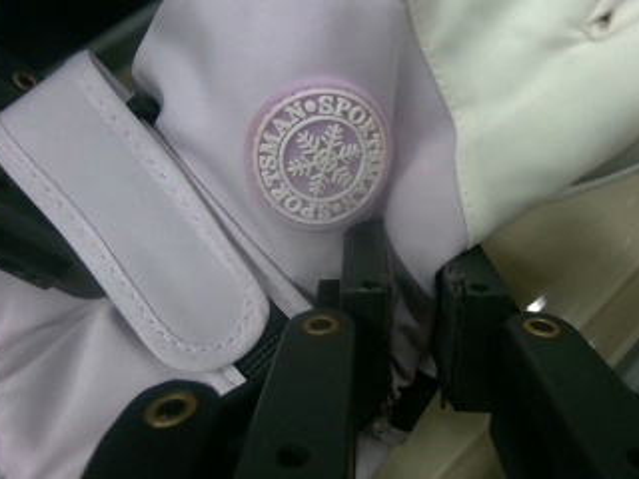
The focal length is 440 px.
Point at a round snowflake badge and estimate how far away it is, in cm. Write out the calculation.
Location: (316, 154)
Endpoints: (320, 86), (320, 224)
Apparent size = 224 − 86 = 138 px
Physical size ≈ 2.5 cm
Depth = focal length × physical size / apparent size = 440 × 2.5 / 138 = 8.0 cm
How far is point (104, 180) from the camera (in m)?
0.09
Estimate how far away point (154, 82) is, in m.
0.08
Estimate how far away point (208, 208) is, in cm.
7.9
